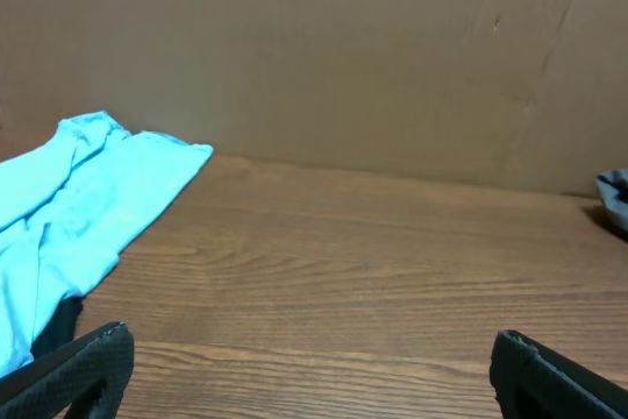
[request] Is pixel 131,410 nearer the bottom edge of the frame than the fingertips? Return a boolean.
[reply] True.
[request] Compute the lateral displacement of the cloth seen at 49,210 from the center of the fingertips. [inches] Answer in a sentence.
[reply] The lateral move that lines the hand up with the cloth seen at 49,210 is 10.7 inches to the left.
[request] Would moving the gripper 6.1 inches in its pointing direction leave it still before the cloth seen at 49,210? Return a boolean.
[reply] True
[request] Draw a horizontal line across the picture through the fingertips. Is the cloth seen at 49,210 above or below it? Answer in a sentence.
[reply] The cloth seen at 49,210 appears above the fingertips in the picture.
